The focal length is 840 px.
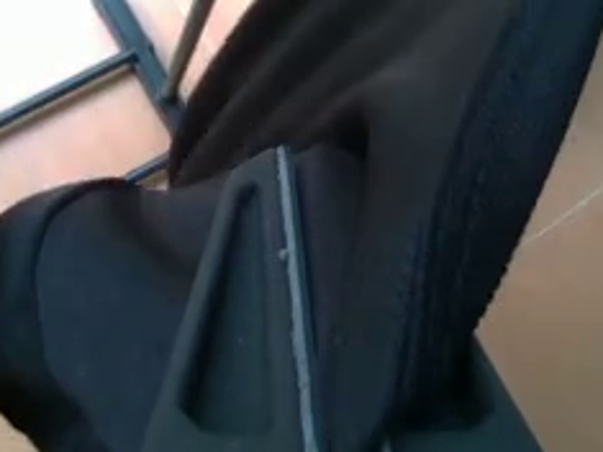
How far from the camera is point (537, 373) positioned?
131.5cm

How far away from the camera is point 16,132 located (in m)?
1.121

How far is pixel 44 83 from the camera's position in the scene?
1.138 m

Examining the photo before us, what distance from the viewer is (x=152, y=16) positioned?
1.190 m

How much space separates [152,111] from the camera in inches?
46.39

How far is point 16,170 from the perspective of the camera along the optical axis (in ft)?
3.663

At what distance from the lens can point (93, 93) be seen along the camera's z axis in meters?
1.157

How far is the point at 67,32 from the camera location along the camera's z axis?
1153 millimetres
